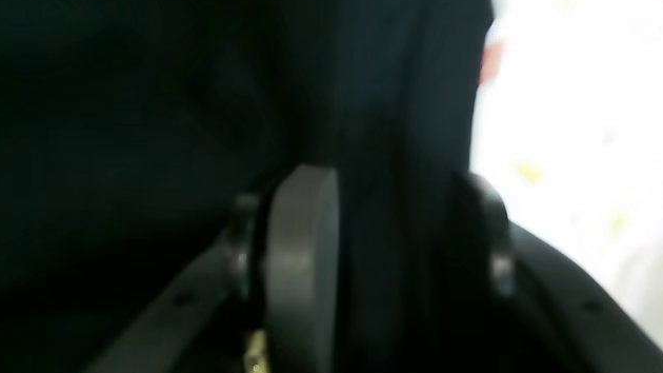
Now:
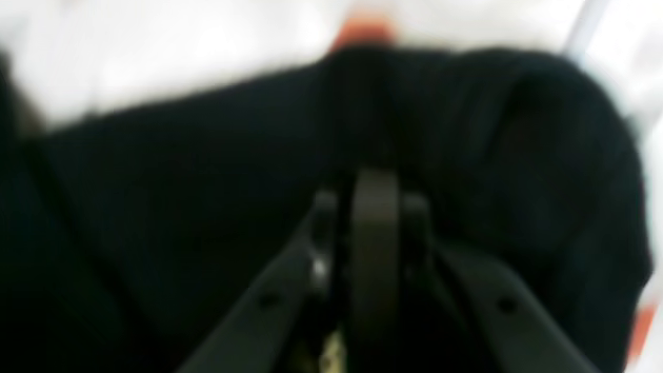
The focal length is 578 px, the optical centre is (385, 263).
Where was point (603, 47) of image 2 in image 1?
out of view
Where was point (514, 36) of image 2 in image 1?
out of view
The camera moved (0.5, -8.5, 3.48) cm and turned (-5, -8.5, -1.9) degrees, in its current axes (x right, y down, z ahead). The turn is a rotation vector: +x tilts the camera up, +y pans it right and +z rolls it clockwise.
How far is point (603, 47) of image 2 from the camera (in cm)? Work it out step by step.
Same point in image 1: out of view, so can't triangulate
Depth by eye ≈ 11.5 cm
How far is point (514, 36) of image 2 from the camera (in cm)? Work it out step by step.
Same point in image 1: out of view, so can't triangulate
Depth by eye ≈ 11.4 cm
